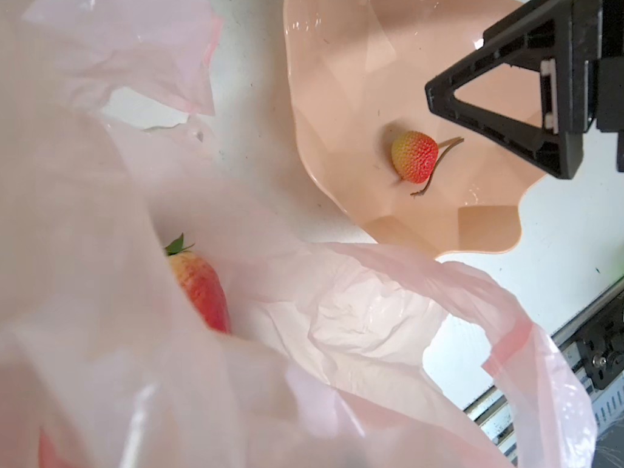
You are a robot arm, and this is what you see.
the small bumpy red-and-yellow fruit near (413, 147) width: 39 mm
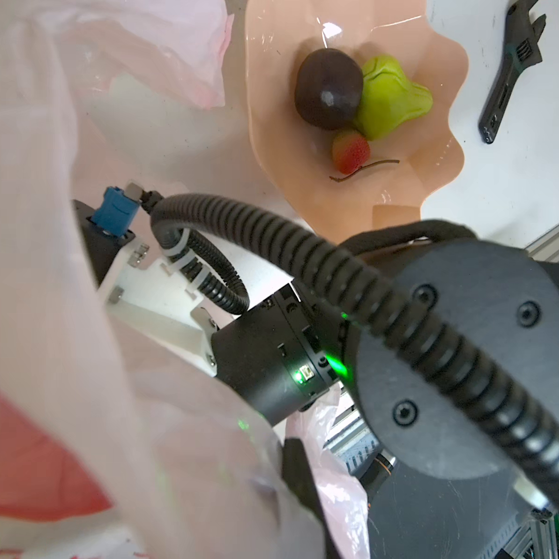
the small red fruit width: 38 mm
